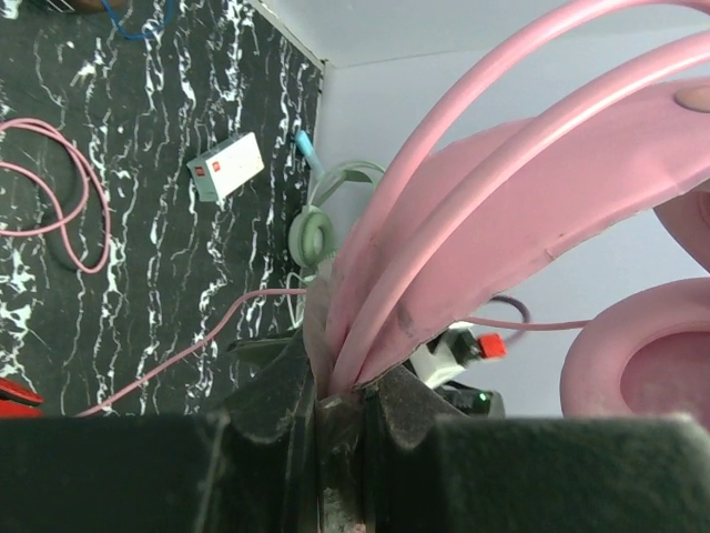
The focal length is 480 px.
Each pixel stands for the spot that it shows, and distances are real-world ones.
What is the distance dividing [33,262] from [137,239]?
0.396 ft

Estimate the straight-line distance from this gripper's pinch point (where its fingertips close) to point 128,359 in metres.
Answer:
0.480

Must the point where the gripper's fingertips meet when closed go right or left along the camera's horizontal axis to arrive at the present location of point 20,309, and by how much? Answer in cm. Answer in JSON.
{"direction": "left", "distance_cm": 30.4}

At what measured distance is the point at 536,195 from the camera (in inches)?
3.65

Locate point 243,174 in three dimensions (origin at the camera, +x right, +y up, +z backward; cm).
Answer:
(-15.5, 12.7, -66.7)

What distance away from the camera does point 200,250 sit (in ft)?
2.114

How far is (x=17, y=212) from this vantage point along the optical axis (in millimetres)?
426

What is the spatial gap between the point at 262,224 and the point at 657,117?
2.319 ft

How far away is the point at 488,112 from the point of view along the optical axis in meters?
0.829

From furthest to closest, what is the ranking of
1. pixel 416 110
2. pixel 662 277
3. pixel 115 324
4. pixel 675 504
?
pixel 416 110
pixel 662 277
pixel 115 324
pixel 675 504

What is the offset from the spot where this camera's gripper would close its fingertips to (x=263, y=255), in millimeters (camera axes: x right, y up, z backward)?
(-144, 36, -626)

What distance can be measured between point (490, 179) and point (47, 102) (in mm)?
494

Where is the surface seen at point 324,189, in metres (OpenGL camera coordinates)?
(-0.055, 0.139, -0.870)

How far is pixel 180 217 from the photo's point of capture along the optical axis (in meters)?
0.607

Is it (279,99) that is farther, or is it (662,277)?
(279,99)

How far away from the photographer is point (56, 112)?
17.85 inches

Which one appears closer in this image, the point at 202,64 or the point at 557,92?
the point at 202,64

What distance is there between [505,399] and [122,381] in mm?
566

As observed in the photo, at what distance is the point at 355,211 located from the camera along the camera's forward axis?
2.869 ft

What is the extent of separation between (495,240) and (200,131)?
609 mm

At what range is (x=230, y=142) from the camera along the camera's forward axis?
2.144 feet

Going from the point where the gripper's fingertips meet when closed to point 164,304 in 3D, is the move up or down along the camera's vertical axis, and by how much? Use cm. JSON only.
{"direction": "down", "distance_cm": 2.8}

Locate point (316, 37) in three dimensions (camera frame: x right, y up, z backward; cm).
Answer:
(-6.8, 40.9, -85.5)

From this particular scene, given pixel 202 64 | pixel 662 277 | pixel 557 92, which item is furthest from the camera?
pixel 557 92

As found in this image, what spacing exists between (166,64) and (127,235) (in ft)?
0.701

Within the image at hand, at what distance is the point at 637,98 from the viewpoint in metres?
0.100

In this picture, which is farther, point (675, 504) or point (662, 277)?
point (662, 277)
